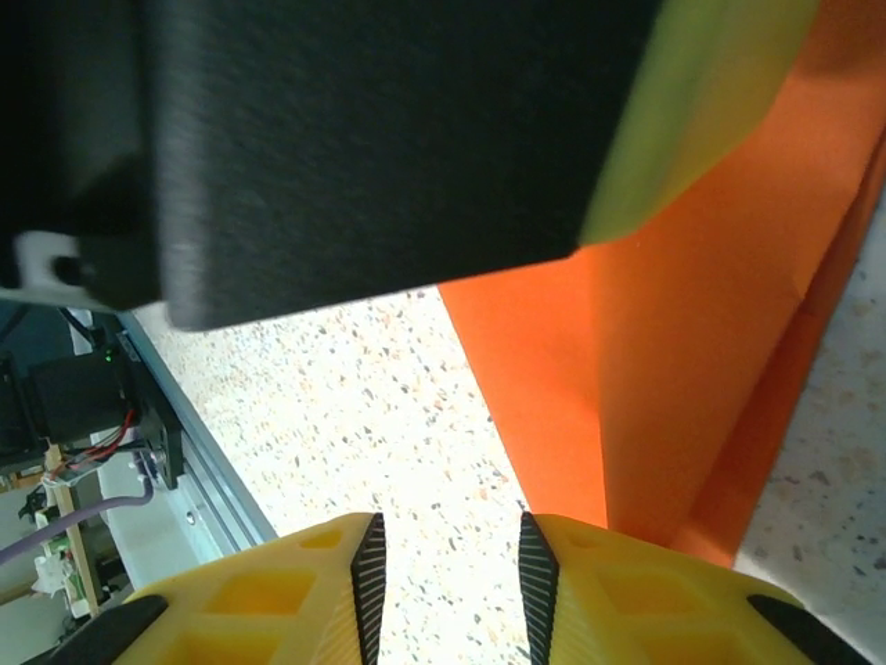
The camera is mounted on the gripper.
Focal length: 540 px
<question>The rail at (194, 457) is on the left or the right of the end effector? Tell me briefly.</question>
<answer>From what I can see, left.</answer>
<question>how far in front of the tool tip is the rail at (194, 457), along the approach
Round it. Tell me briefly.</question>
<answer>Approximately 22 centimetres.</answer>
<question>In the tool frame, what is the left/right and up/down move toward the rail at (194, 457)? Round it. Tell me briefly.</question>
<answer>Go 17 centimetres left and 16 centimetres down.</answer>
